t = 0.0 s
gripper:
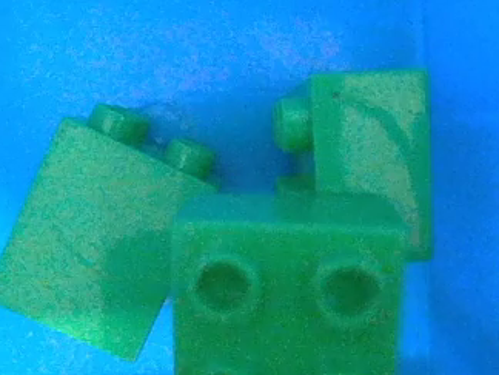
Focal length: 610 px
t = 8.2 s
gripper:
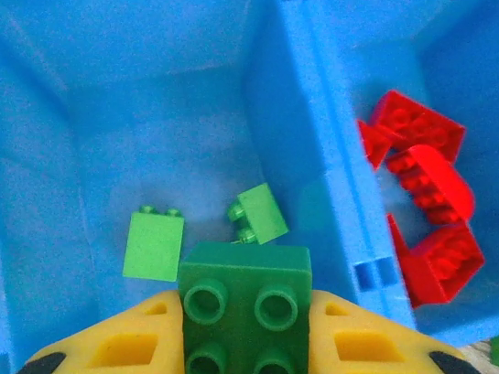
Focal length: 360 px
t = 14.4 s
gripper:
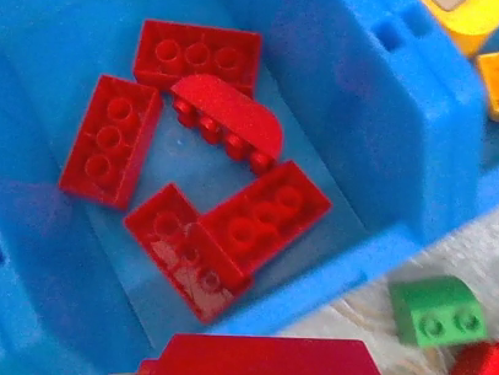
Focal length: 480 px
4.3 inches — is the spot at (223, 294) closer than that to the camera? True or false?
False.
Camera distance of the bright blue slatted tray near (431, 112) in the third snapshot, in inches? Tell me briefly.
6.0 inches or so.
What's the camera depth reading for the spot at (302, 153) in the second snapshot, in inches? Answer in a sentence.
Its depth is about 6.9 inches.
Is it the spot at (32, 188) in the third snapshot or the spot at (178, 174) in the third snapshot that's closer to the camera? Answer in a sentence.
That would be the spot at (32, 188) in the third snapshot.
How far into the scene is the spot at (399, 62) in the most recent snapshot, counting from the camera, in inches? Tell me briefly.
Somewhere near 6.2 inches.
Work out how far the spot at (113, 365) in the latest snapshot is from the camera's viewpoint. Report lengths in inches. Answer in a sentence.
It's roughly 6.8 inches from the lens.
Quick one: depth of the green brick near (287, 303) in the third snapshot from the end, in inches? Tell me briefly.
Roughly 3.1 inches.
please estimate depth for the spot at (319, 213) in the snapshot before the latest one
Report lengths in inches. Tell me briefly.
Roughly 6.6 inches from the viewpoint.
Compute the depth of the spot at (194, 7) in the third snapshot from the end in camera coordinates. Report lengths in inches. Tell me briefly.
Somewhere near 5.6 inches.
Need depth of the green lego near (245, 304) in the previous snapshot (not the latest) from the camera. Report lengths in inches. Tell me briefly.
About 3.3 inches.
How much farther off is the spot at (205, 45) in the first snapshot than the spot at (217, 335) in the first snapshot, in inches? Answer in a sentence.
It's 2.5 inches deeper.
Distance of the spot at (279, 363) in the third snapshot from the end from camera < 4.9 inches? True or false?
True.
